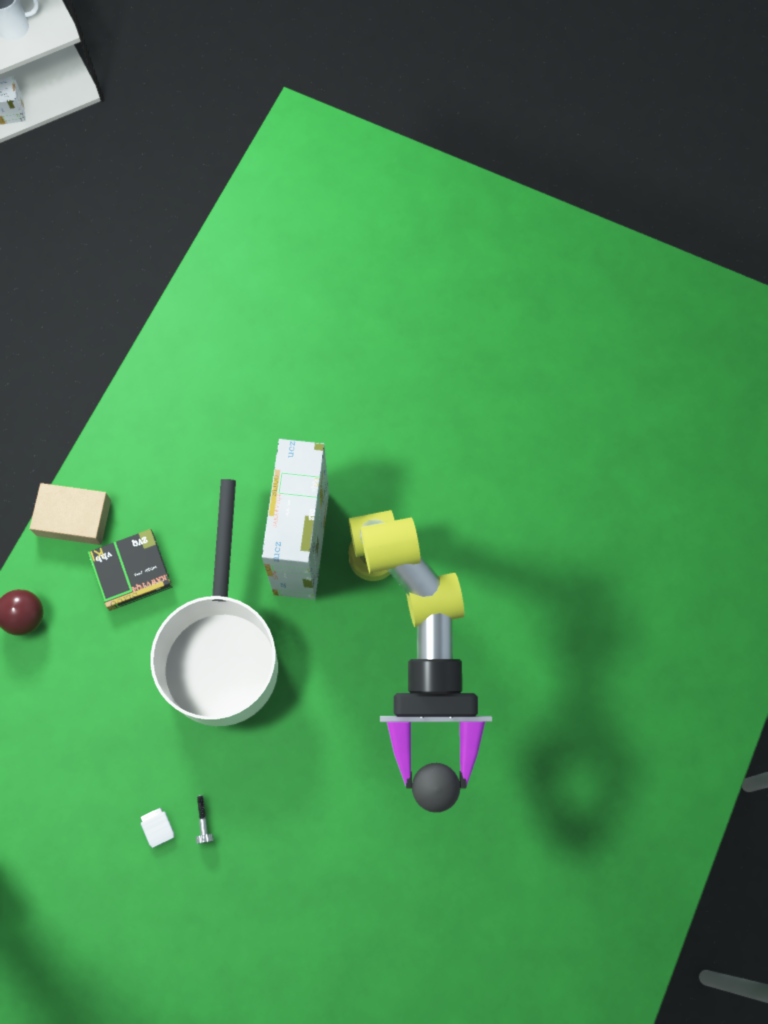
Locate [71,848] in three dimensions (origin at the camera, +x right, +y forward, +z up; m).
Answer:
(-0.432, 1.652, -0.465)

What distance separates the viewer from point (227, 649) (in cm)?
173.4

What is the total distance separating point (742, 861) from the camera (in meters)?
2.363

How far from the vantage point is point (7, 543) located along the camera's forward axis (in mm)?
2537

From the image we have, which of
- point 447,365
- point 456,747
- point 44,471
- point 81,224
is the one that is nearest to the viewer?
point 456,747

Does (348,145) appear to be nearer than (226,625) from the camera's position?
No

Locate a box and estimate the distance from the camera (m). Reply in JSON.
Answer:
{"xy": [70, 514], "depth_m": 1.756}

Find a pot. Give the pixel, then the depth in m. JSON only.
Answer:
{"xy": [216, 645], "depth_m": 1.736}

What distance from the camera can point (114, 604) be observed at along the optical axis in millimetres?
1731

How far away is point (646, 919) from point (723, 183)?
1.844 metres

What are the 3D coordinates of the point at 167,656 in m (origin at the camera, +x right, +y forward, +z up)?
(-0.313, 1.730, -0.209)

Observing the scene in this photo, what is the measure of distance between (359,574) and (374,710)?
7.82 inches

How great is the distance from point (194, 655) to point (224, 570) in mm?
149

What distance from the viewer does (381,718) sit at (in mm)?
1396

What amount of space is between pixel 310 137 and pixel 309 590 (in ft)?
2.608

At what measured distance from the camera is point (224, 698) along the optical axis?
5.620 feet

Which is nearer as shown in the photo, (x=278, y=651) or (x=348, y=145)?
(x=278, y=651)

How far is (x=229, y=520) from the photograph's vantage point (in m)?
1.680

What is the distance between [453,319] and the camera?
6.245 ft
